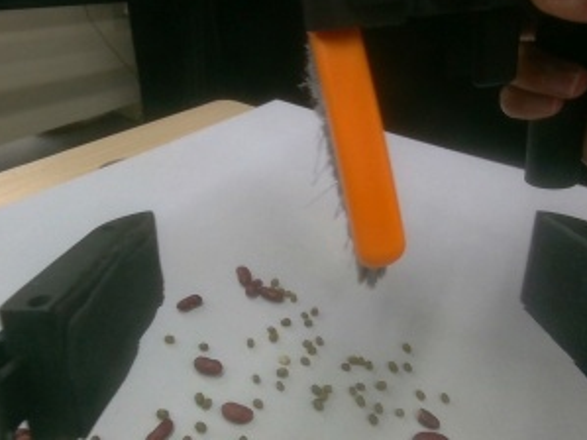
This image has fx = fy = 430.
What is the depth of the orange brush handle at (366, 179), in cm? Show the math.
Physical size ≈ 9.1 cm
Opposite edges: (335, 33), (385, 265)
Size in the image = √((385 − 335)² + (265 − 33)²) = 237 px
Depth = focal length × physical size / size in the image = 430 × 9.1 / 237 = 16.5 cm
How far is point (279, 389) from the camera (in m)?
0.221
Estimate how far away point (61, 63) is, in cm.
137.1
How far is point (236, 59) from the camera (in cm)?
131.3
